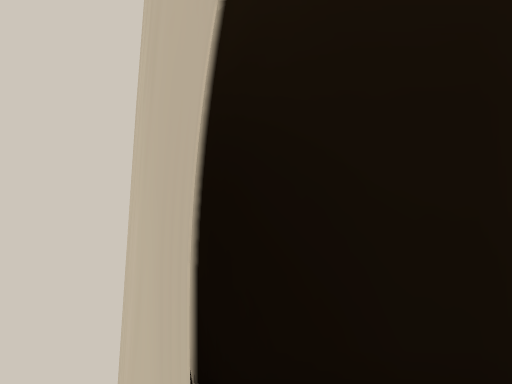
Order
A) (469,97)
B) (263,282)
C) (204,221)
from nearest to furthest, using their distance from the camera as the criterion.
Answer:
(469,97) → (263,282) → (204,221)

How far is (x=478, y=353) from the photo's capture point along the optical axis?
100 mm

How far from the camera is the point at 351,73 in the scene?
0.169 metres

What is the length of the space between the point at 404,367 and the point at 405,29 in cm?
13.7

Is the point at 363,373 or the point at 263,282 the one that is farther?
the point at 263,282

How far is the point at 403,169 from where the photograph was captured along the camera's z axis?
0.132m

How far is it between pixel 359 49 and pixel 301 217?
0.101 metres

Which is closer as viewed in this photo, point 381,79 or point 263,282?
point 381,79

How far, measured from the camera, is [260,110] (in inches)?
11.32

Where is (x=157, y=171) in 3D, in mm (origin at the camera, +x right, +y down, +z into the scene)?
(-15, -3, 48)

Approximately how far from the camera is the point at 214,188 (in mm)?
423

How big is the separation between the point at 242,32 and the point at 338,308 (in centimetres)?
30.8

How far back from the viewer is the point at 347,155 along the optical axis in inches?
6.58

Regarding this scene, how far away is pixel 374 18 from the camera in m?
0.155

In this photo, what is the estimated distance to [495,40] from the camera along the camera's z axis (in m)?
0.101

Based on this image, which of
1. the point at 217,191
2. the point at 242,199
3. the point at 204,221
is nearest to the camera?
the point at 242,199

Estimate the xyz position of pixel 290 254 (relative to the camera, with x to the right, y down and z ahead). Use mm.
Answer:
(23, 42, 217)

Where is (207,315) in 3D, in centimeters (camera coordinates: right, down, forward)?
(-6.2, 15.7, 41.1)

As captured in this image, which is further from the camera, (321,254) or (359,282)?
(321,254)

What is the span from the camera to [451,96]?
0.375ft

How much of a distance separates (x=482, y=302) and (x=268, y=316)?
0.545 ft

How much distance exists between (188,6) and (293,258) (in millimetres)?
196

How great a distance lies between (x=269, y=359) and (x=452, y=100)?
0.206 metres
